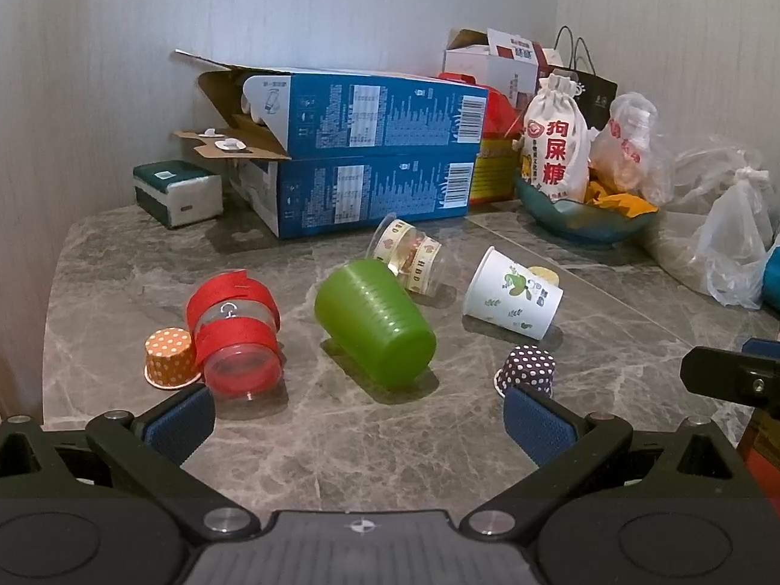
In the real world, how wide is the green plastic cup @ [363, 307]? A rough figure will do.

61 mm.

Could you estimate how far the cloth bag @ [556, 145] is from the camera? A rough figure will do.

558 mm.

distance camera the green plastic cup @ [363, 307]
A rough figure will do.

319 mm.

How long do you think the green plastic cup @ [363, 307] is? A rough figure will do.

99 mm.

